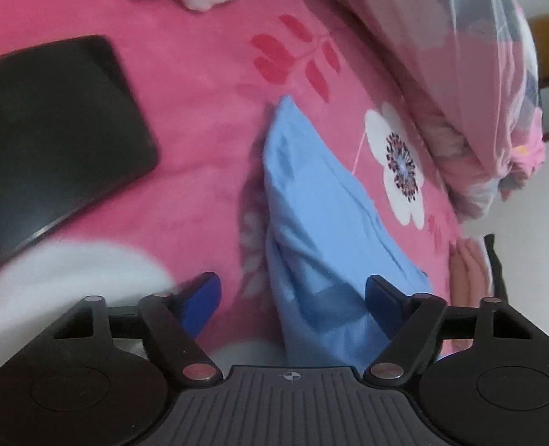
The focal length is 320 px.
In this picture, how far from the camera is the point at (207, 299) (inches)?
about 4.8 in
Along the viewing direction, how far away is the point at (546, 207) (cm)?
about 135.2 cm
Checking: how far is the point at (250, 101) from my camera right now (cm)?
about 20.7 cm
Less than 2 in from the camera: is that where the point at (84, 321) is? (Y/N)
N
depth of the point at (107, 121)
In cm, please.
about 11.6 cm
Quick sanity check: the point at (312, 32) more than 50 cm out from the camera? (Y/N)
N
